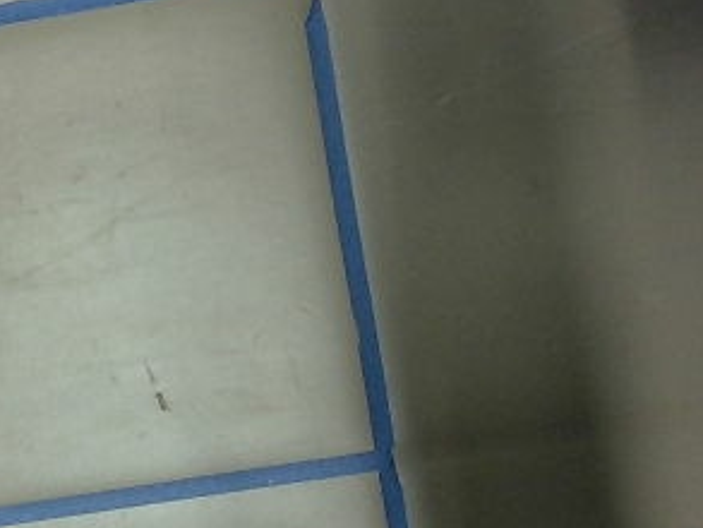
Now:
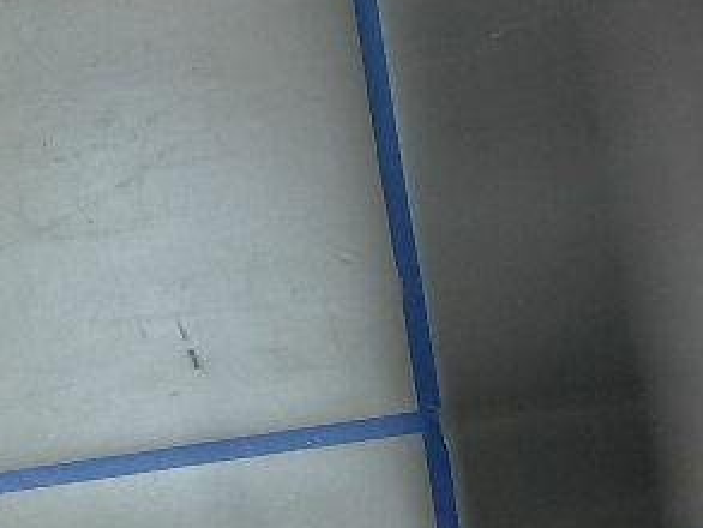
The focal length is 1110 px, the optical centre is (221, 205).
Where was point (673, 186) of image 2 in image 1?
[607, 241]
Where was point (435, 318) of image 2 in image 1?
[388, 363]
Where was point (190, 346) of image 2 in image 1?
[158, 389]
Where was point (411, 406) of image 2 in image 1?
[367, 446]
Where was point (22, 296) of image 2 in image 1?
out of view
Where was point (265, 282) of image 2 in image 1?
[228, 329]
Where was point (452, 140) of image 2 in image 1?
[403, 197]
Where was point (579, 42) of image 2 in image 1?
[520, 107]
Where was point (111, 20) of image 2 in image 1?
[84, 82]
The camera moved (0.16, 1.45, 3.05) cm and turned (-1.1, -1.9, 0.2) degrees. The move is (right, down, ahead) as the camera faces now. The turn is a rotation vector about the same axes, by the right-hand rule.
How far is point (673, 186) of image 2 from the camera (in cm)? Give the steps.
In image 1: (607, 241)
Lens distortion: small
With the camera's turn undone = (607, 241) rotated by (1.1, 1.9, -0.2) degrees = (649, 219)
Disparity in y = 219 - 186 = 33 px
Pixels from centre = 219 - 205 = 14 px
Depth = (focal length * move down - pixels from centre * move ahead) / disparity = (1110 * 1.45 - 14 * 3.05) / 33 = (1609.5 - 42.7) / 33 = 1566.8 / 33 = 47.5 cm
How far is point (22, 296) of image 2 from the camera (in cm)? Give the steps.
In image 1: out of view, so can't triangulate
Depth ~ 50.6 cm
